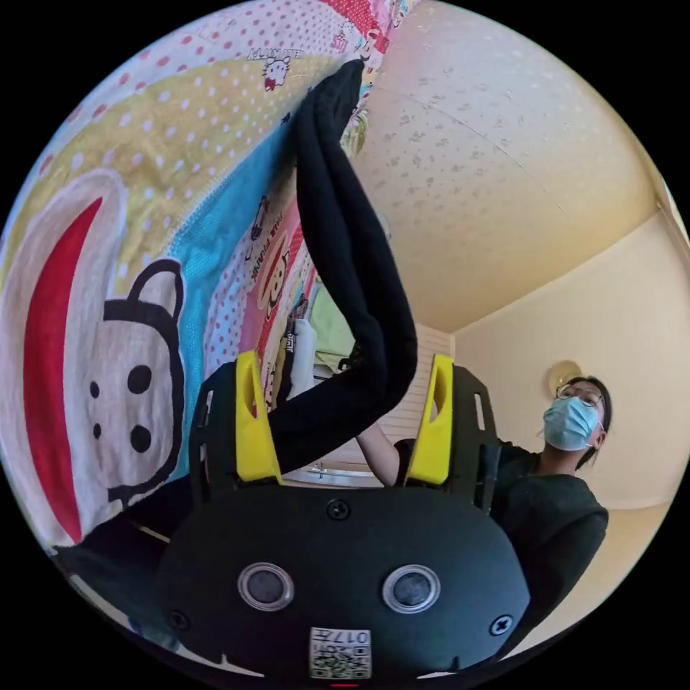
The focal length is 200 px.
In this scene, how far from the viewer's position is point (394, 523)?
0.04 metres

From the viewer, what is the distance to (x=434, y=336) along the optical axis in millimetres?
2492

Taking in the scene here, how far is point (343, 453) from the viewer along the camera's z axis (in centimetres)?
194.4

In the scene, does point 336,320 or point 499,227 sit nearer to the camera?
point 499,227

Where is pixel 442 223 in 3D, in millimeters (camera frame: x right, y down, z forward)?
(623, -862, 1129)

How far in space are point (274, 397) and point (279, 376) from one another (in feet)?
0.22

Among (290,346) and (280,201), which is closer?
(280,201)

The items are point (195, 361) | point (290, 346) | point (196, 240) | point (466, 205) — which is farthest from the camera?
point (466, 205)

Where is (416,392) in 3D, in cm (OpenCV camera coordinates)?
(76.8, 47.3, 224.7)

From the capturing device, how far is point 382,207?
1096 mm

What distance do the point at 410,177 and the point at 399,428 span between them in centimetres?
222.9

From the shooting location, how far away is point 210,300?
157 mm

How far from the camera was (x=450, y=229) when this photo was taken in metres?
1.16

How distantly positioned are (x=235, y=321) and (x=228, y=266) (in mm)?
77

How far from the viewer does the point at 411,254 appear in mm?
1450

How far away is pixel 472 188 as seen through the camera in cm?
83.4

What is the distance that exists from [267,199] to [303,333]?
47.9 cm

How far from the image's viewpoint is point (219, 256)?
147 mm

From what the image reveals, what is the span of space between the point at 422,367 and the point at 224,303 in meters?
2.35

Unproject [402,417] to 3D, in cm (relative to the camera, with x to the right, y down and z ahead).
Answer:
(58.7, 72.6, 214.8)

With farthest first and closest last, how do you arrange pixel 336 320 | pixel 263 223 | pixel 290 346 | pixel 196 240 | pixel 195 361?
pixel 336 320 → pixel 290 346 → pixel 263 223 → pixel 195 361 → pixel 196 240

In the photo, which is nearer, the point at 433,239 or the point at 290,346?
the point at 290,346

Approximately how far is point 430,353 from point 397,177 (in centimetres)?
196.5
